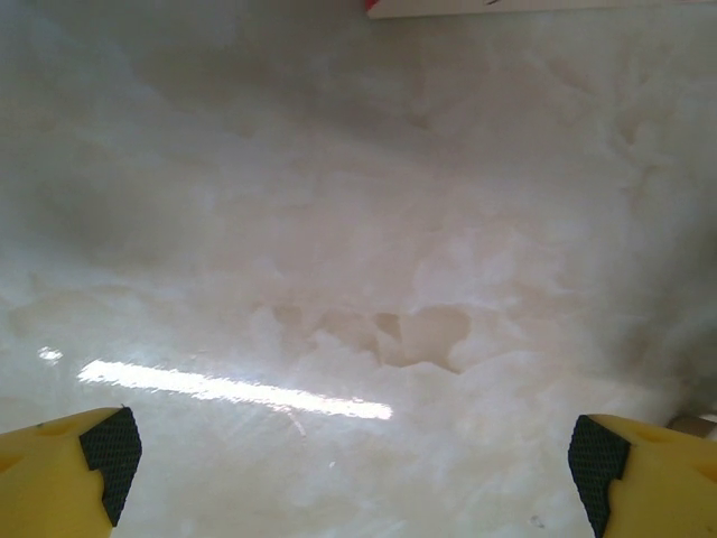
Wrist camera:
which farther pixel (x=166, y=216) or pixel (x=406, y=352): pixel (x=406, y=352)
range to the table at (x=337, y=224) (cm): 14.3
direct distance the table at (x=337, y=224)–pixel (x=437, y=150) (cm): 4.1
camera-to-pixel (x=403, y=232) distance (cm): 15.1
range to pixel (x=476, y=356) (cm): 17.5
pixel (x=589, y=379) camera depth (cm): 19.8
